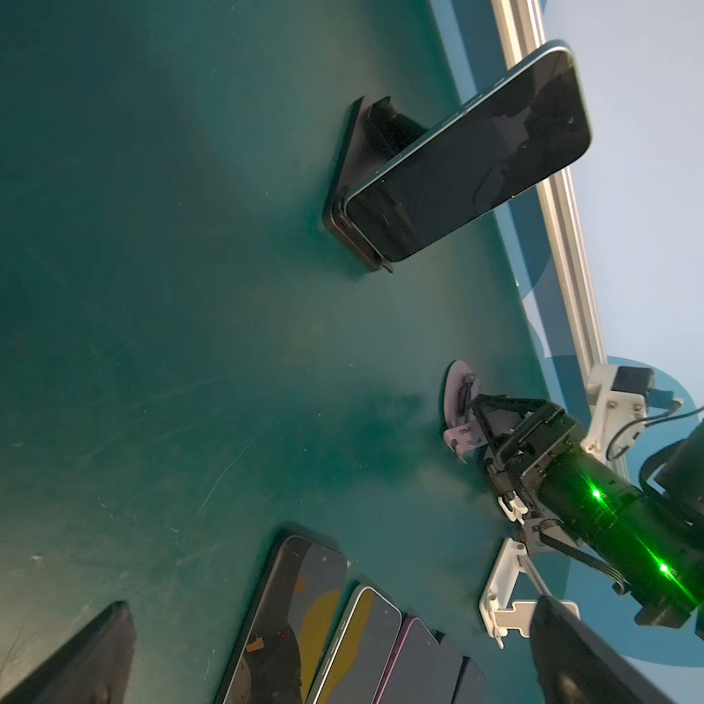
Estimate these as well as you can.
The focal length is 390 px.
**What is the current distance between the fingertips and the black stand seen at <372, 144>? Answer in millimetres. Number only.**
325

